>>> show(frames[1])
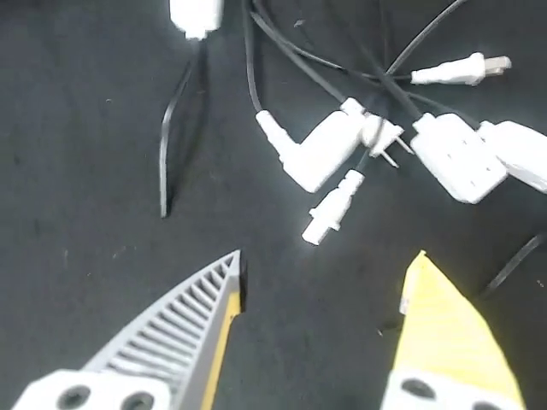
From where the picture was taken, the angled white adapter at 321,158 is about 23.3 cm away.
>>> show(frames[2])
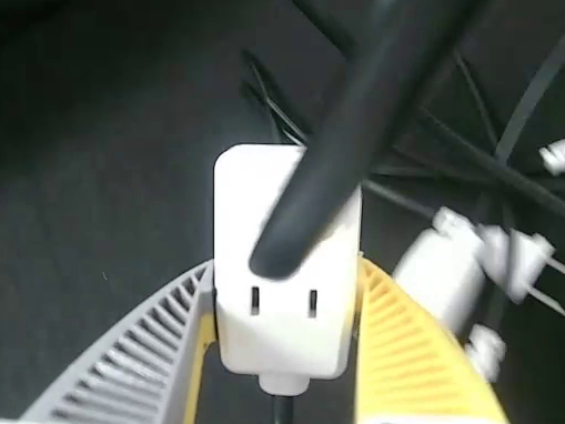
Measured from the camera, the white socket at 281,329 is 11.5 cm away.
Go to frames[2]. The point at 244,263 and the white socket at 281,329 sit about 1.7 cm from each other.
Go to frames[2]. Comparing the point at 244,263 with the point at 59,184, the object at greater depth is the point at 59,184.
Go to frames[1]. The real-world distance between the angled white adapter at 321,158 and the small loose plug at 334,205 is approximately 3.0 cm.
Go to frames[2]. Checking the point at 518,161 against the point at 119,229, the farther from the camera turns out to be the point at 119,229.
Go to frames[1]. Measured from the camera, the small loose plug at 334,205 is 23.8 cm away.
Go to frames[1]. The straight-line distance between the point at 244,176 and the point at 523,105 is 18.4 cm.
